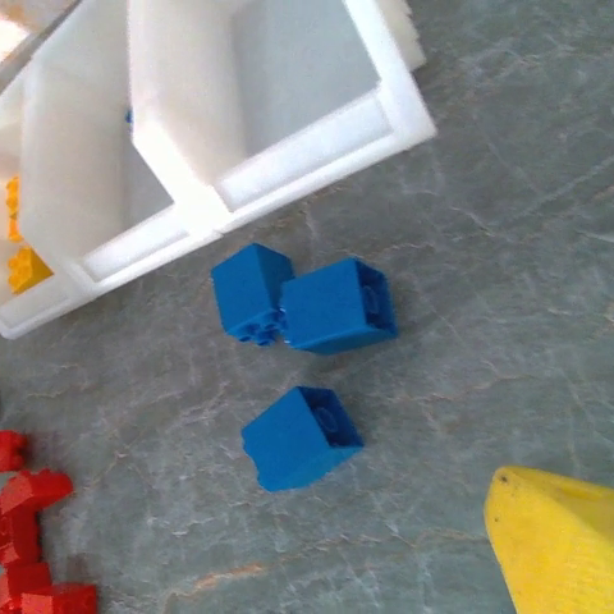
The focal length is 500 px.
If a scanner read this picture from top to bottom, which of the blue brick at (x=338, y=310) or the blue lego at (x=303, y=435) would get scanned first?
The blue brick

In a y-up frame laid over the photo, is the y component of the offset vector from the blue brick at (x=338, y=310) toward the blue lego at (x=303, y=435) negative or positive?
Negative

